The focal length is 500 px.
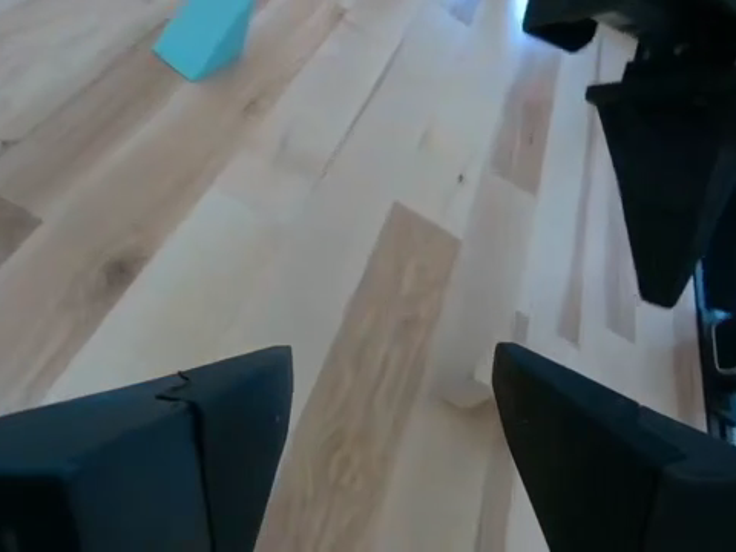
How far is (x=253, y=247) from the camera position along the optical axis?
0.764ft

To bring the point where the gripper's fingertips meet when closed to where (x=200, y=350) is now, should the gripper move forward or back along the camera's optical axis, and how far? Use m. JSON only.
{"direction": "forward", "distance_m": 0.090}

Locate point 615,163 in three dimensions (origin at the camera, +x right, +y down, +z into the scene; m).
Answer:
(0.089, -0.041, 0.182)

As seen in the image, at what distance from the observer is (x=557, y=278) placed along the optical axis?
316 mm

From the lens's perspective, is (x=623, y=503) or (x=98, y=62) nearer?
(x=623, y=503)

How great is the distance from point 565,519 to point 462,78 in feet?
1.173

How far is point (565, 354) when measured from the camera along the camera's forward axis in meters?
0.287

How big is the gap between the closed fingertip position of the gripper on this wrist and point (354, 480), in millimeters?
111

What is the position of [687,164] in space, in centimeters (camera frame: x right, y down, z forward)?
(10.3, -3.6, 16.5)

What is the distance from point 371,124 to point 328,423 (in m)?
0.189

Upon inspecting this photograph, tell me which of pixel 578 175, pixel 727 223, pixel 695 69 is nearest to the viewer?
pixel 695 69

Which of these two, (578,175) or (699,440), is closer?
(699,440)

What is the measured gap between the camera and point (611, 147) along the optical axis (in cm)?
18.2

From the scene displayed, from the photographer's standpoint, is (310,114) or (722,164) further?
(310,114)

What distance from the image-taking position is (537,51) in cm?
45.6

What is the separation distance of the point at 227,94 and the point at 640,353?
11.52 inches

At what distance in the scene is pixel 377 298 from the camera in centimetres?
25.0

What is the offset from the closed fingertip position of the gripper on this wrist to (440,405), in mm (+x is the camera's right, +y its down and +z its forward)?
(29, 41, 126)

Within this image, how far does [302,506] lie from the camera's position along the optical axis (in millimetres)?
188

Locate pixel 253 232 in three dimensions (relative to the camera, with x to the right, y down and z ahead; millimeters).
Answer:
(-55, -21, 237)

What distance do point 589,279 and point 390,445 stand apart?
19.0cm

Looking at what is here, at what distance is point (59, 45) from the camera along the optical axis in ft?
0.790

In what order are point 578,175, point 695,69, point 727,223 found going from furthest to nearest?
point 578,175 → point 727,223 → point 695,69

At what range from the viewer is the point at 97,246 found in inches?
7.92

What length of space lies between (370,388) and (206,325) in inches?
3.04

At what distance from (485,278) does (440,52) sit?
0.199m

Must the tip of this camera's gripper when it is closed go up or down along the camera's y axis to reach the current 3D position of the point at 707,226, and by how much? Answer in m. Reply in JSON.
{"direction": "up", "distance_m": 0.036}
